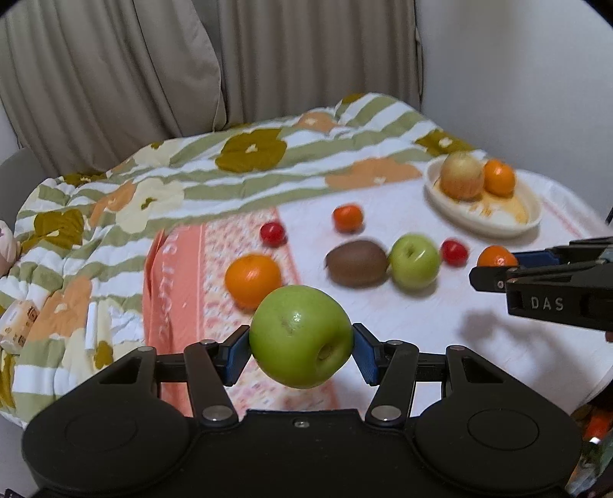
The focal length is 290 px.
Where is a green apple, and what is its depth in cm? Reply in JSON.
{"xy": [301, 332], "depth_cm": 11.9}
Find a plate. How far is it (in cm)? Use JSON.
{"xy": [484, 210], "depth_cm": 34.9}
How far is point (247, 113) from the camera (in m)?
1.21
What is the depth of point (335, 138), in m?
0.87
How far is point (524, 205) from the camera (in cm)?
34.2
